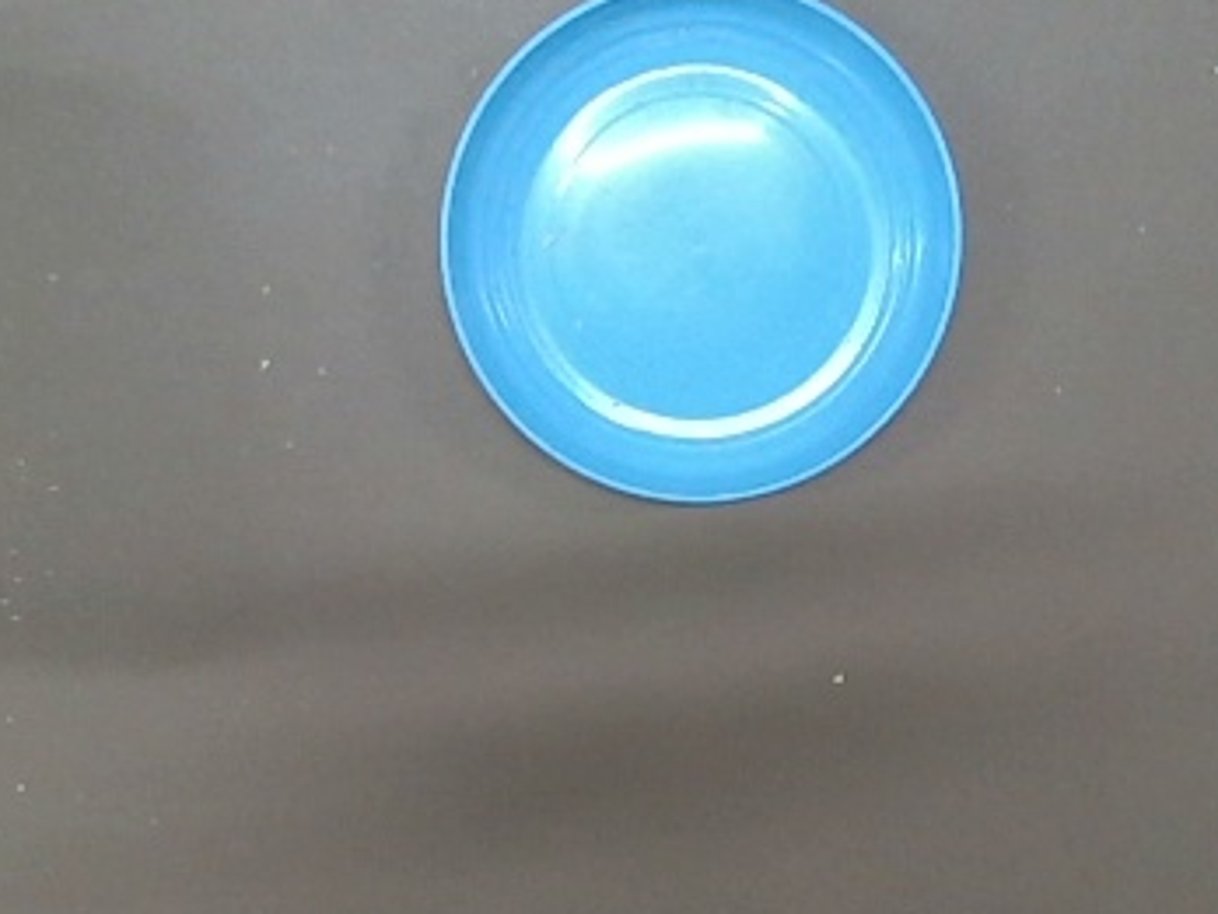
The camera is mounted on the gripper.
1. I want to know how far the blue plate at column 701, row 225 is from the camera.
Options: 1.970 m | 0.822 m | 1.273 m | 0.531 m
0.531 m
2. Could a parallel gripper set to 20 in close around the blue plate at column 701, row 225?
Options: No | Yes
Yes
